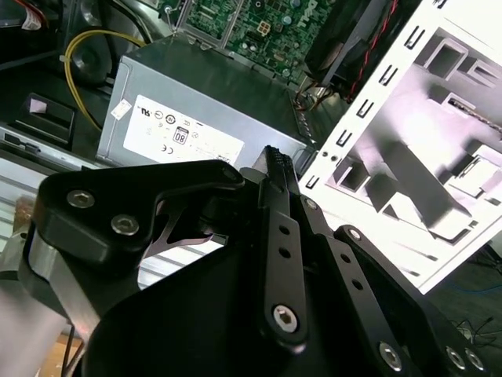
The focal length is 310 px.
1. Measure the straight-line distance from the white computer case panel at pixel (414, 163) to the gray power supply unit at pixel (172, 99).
around 26.8 cm
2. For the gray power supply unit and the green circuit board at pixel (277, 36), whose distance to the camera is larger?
the green circuit board
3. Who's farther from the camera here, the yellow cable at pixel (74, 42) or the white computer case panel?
the white computer case panel
